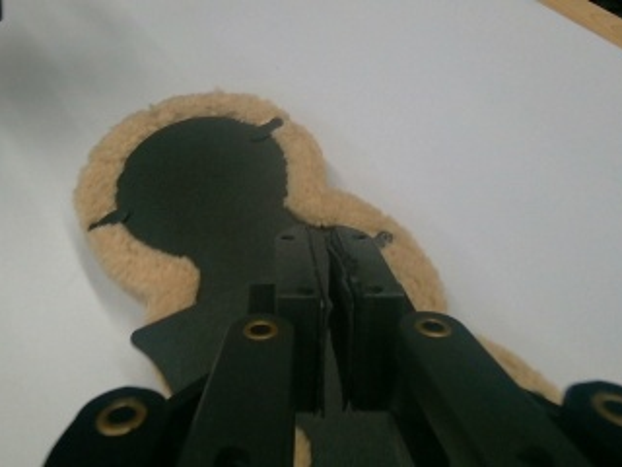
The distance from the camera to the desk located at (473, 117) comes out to 0.276 m.
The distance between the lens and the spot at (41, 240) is 0.217 m.
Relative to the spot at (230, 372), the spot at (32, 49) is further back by 0.229 m.
